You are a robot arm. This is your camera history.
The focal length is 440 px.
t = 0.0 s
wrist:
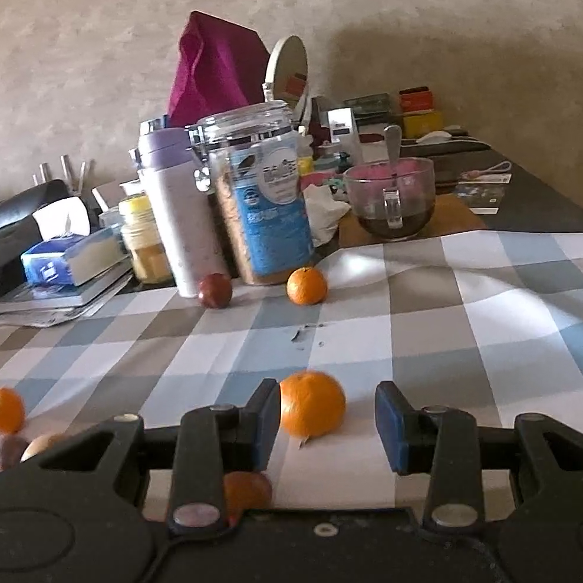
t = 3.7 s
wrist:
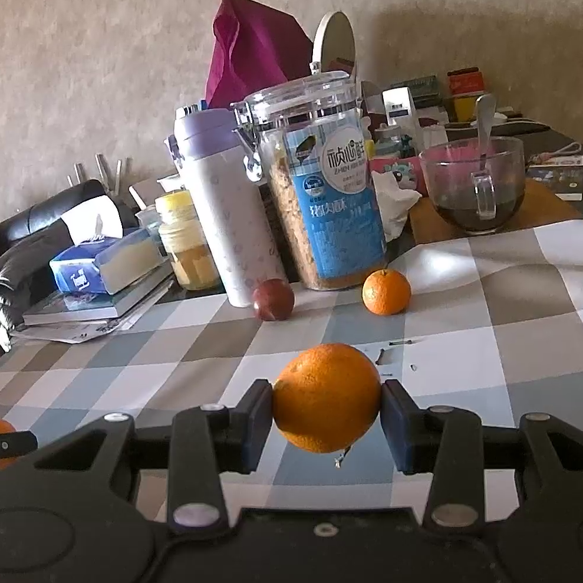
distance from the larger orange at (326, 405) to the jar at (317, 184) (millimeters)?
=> 257 millimeters
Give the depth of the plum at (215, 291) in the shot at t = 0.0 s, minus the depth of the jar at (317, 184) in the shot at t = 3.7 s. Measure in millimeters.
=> 77 millimeters
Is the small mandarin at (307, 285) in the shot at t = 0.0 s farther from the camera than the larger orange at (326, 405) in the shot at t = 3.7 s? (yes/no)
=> Yes
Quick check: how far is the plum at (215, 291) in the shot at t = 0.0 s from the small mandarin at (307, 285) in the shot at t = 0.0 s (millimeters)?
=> 98 millimeters
